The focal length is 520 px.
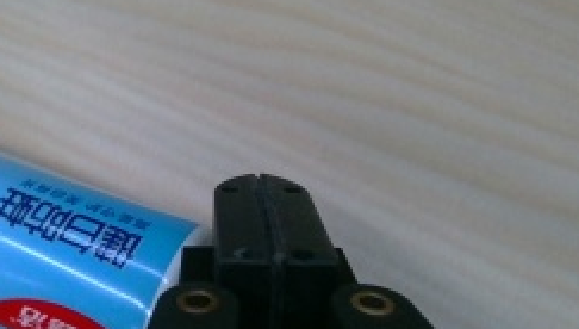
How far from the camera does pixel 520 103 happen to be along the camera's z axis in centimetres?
16.2

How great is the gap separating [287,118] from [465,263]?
61 mm

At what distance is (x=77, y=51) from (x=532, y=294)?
144 millimetres

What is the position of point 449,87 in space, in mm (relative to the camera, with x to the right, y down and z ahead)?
(46, -23, 162)

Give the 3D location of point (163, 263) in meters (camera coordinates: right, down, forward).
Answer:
(-0.023, 0.018, 0.091)

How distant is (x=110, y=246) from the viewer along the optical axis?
10.8 centimetres

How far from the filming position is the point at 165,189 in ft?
0.453

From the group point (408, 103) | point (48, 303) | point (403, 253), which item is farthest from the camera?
point (408, 103)

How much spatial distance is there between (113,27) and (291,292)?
11.9cm

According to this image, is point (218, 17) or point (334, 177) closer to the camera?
point (334, 177)

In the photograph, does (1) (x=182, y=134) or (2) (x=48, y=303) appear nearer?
(2) (x=48, y=303)

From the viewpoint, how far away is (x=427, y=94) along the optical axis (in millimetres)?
160

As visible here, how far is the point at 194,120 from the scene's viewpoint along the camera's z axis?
0.487ft

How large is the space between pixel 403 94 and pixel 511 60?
0.116 ft

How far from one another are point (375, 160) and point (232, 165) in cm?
3.9

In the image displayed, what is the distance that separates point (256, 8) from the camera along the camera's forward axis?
6.65 inches

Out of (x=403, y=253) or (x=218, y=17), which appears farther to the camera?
(x=218, y=17)

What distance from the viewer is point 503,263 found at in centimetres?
14.0

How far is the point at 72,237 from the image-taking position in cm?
10.8

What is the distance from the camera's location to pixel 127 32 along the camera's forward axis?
0.526ft

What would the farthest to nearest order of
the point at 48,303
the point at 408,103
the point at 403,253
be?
the point at 408,103 > the point at 403,253 > the point at 48,303

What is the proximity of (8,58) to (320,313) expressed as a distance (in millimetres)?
131

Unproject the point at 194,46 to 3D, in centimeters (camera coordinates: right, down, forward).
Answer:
(-3.0, -3.7, 16.0)
